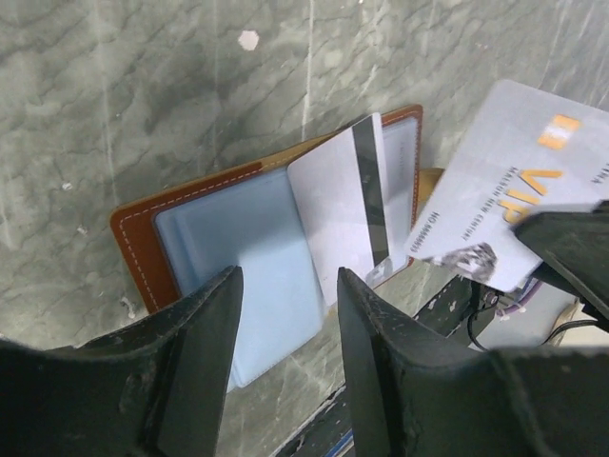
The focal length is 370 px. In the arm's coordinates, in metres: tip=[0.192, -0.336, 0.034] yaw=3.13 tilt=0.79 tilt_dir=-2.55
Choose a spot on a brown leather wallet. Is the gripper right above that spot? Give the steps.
Brown leather wallet: at (131, 219)
Going straight down, the gripper lands at: (280, 260)
Gap right in the image ≈ -0.054 m
Gap up in the image ≈ 0.033 m
Image right, in the arm's axes = (cos(yaw), sin(yaw)) = (cos(3.13), sin(3.13)) = (-1.000, 0.012)
Image up, in the arm's axes = (-sin(yaw), cos(yaw)) = (-0.012, -1.000)
Move = gap right * image right + gap up * image up = -0.054 * (-1.000, 0.012) + 0.033 * (-0.012, -1.000) = (0.054, -0.034) m
Target = tip + move = (0.192, -0.336) + (0.054, -0.034) = (0.246, -0.370) m
Distance to move = sqrt(0.054^2 + (-0.034)^2) = 0.064 m
Lined up (within 0.02 m)? 0.064 >= 0.02, so no
